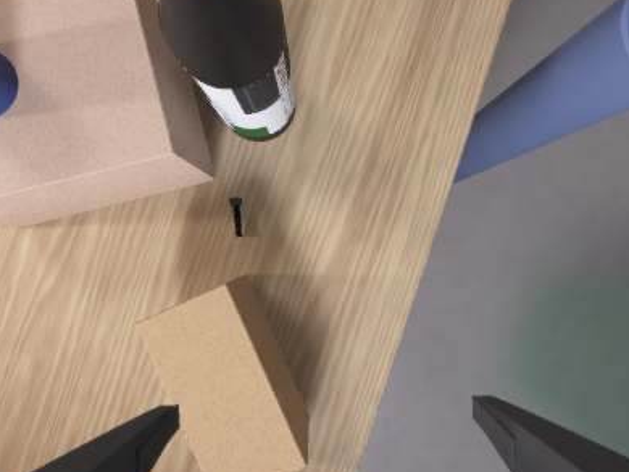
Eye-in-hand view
<question>In the actual world, the box at (x=229, y=389) is how far from the bolt at (x=237, y=219)?</question>
<answer>0.123 m</answer>
<question>depth check: the box at (x=229, y=389) beyond the bottle at (x=224, y=28)?</question>
<answer>yes</answer>
<question>closer to camera: the surface at (x=552, y=295) or the surface at (x=581, y=39)?</question>
<answer>the surface at (x=581, y=39)</answer>
<question>Estimate depth: the bolt at (x=237, y=219).</question>
<answer>0.303 m</answer>
<question>Measure how much further back the surface at (x=436, y=342) is relative to the surface at (x=245, y=126).</question>
<answer>0.879 m</answer>
<question>Taking the surface at (x=2, y=82) as the reference, how far behind it is the surface at (x=478, y=327) in depth?</question>
<answer>0.939 m</answer>
<question>How far back from the lens is the surface at (x=441, y=379)?</question>
<answer>1.146 m</answer>
